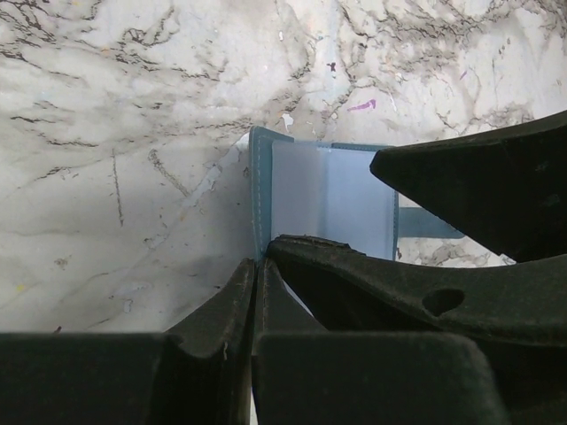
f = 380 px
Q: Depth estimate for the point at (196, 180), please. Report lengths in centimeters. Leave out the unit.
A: 18.1
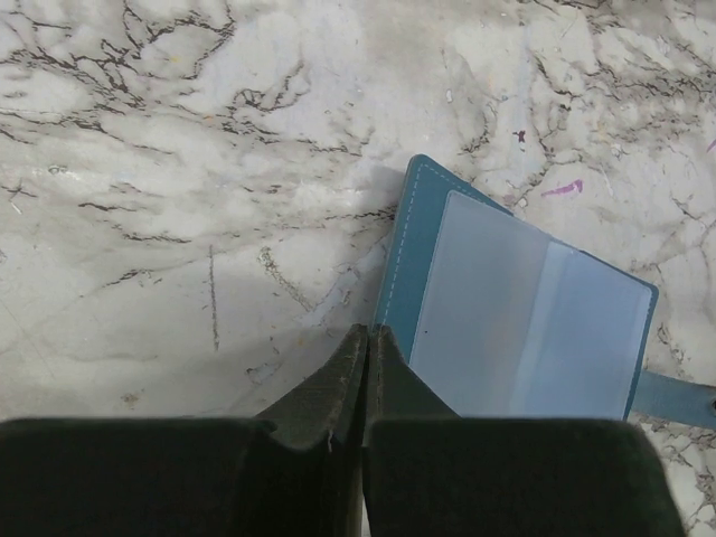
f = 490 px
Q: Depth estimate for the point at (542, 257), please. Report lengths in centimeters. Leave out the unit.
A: 19.5
